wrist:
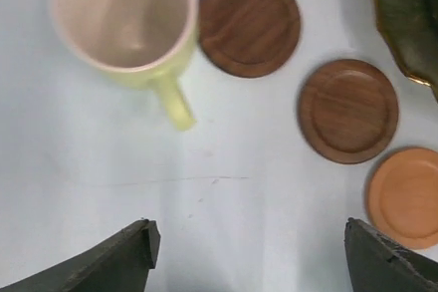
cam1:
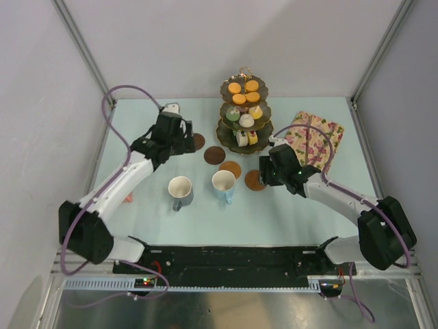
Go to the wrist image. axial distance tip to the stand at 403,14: 23.3 cm.
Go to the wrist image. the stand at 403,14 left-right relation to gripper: Right.
